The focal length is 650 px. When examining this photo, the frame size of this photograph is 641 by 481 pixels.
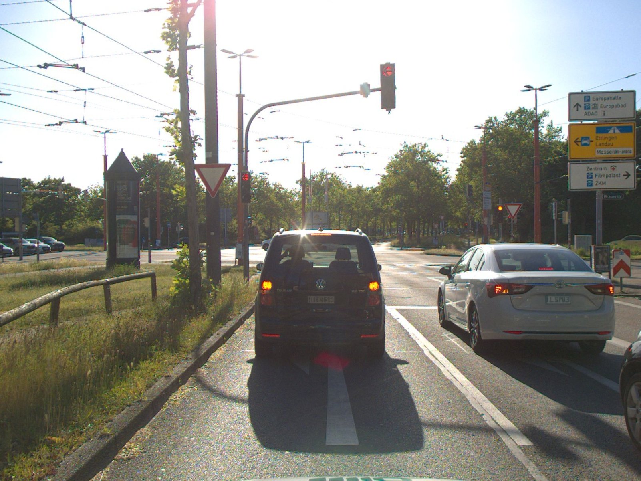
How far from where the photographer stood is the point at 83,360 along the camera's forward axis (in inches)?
260

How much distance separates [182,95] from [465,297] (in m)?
6.42

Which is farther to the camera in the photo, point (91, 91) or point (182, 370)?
point (91, 91)

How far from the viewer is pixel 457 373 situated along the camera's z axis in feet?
24.1

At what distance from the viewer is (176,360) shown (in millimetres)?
7413

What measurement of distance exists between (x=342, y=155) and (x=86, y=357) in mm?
24245

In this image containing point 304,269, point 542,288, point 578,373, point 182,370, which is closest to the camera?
point 182,370

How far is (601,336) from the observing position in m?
8.08

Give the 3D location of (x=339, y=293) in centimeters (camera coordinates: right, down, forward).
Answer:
(23, 63, 805)

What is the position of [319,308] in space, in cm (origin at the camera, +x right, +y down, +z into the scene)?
(-2, 78, 786)

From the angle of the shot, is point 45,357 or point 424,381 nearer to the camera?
point 45,357

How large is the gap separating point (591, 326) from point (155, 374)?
209 inches

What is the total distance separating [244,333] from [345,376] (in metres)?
3.57

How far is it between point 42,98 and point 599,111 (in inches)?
776

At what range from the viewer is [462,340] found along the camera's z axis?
9969 mm

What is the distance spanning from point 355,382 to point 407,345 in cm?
225

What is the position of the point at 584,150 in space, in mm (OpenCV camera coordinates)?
(9157, -2953, 22317)

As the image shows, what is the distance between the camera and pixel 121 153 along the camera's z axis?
30383 mm

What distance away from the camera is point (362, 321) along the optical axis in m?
7.95

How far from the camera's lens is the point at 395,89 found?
16.8 metres

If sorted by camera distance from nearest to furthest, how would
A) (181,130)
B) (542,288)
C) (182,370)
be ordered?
(182,370) < (542,288) < (181,130)

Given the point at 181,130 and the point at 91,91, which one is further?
the point at 91,91

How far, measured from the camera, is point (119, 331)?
7642mm
